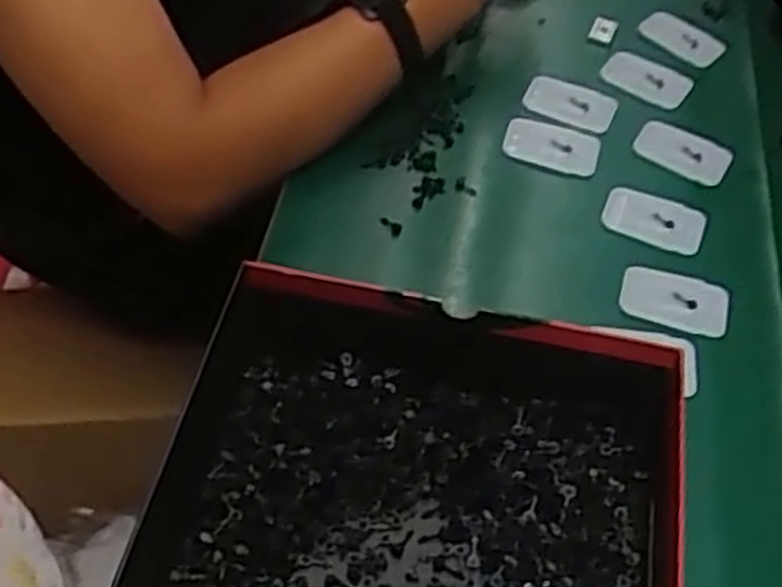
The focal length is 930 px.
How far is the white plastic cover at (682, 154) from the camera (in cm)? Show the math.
Edge pixels: (640, 131), (726, 172)
Actual size ≈ 7.5 cm
Apparent size = √((726 - 640)² + (172 - 131)²) = 95 px
Depth = focal length · actual size / apparent size = 930 · 7.5 / 95 = 73.4 cm
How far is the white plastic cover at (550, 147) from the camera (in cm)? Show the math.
Edge pixels: (505, 133), (598, 161)
Actual size ≈ 7.3 cm
Apparent size = √((598 - 505)² + (161 - 133)²) = 97 px
Depth = focal length · actual size / apparent size = 930 · 7.3 / 97 = 70.0 cm
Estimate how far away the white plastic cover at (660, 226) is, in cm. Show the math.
Edge pixels: (603, 206), (703, 236)
Actual size ≈ 7.4 cm
Apparent size = √((703 - 603)² + (236 - 206)²) = 104 px
Depth = focal length · actual size / apparent size = 930 · 7.4 / 104 = 66.2 cm
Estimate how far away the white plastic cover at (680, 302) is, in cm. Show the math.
Edge pixels: (621, 287), (728, 314)
Actual size ≈ 7.4 cm
Apparent size = √((728 - 621)² + (314 - 287)²) = 110 px
Depth = focal length · actual size / apparent size = 930 · 7.4 / 110 = 62.6 cm
